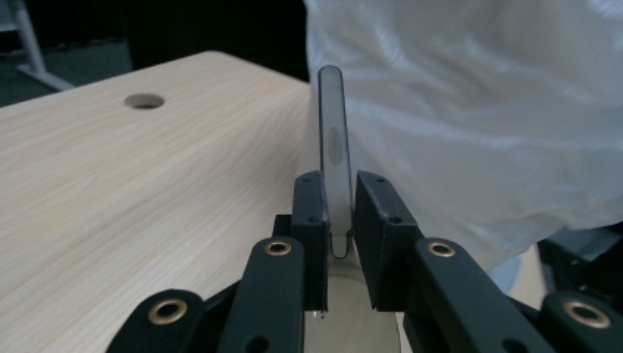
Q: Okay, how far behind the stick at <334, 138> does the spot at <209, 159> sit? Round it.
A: 25 centimeters
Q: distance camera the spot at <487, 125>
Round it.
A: 16 centimeters
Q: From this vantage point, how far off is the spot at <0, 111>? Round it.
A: 36 centimeters
